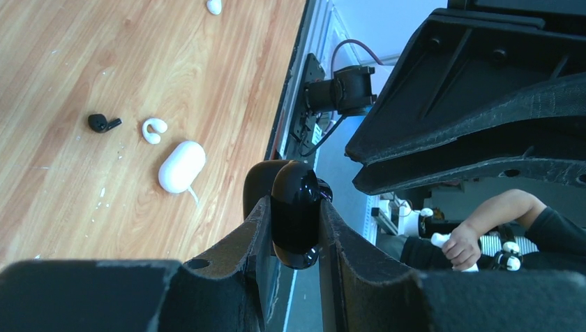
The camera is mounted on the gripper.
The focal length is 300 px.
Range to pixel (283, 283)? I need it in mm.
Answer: 527 mm
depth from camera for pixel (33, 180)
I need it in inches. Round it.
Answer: 10 in
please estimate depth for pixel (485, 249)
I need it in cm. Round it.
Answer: 80 cm
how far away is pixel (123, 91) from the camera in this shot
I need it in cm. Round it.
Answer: 31 cm
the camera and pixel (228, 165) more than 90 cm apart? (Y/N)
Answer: N
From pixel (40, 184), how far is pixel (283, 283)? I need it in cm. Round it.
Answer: 39 cm
